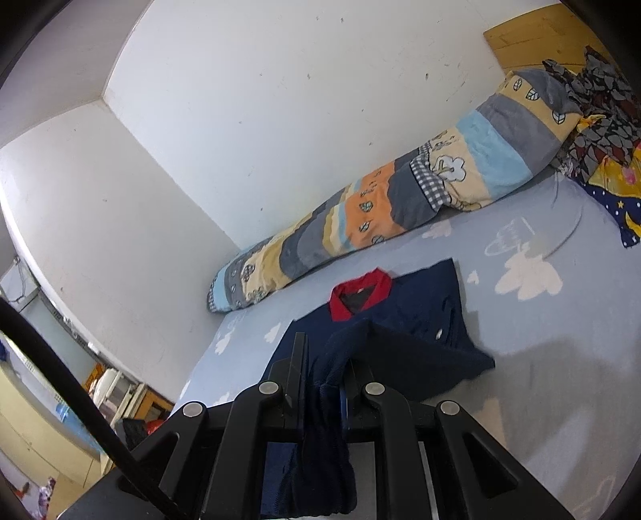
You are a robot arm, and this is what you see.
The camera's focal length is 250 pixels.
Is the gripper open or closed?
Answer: The gripper is at least partly open, as there is a visible gap between its two fingers.
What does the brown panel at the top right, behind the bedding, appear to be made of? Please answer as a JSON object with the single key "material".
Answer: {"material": "wood"}
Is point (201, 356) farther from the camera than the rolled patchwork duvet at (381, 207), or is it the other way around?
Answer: point (201, 356)
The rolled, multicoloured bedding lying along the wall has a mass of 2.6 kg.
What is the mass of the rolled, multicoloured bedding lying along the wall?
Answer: The rolled, multicoloured bedding has a mass of 2.6 kg.
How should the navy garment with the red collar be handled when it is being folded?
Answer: It should be held gently by its edges and smoothed flat before each fold, so that the fabric does not crease.
